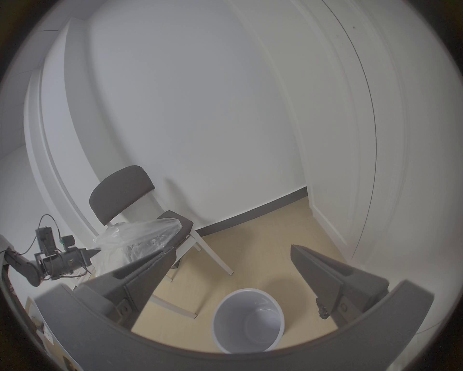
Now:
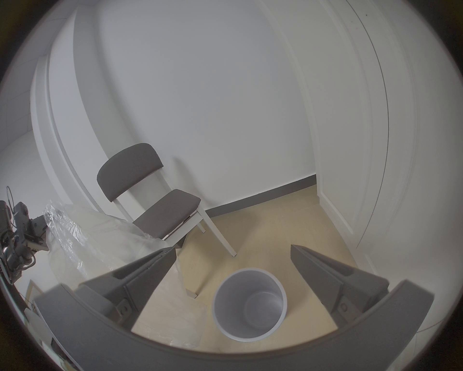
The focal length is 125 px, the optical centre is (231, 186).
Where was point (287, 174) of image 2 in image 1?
[278, 188]
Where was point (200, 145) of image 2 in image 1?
[191, 165]
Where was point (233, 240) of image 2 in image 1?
[229, 258]
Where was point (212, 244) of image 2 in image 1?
[208, 263]
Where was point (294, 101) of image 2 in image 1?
[281, 117]
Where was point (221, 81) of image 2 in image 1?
[208, 101]
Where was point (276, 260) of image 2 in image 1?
[274, 276]
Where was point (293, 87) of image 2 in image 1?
[280, 103]
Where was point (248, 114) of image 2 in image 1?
[236, 133]
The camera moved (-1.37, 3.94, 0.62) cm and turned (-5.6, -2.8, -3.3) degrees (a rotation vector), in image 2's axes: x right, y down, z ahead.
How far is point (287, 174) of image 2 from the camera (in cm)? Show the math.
Same point in image 1: (278, 188)
Lens distortion: small
Corrected for the turn = (278, 188) rotated by (5.6, 2.8, 3.3) degrees = (285, 179)
Shift in y = 179 - 174 = 5 px, too small to triangulate
Depth ≈ 84.2 cm
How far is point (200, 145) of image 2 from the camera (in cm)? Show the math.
Same point in image 1: (191, 165)
Lens distortion: small
Corrected for the turn = (191, 165) rotated by (5.6, 2.8, 3.3) degrees = (198, 150)
Shift in y = 150 - 145 = 5 px, too small to triangulate
Depth ≈ 77.7 cm
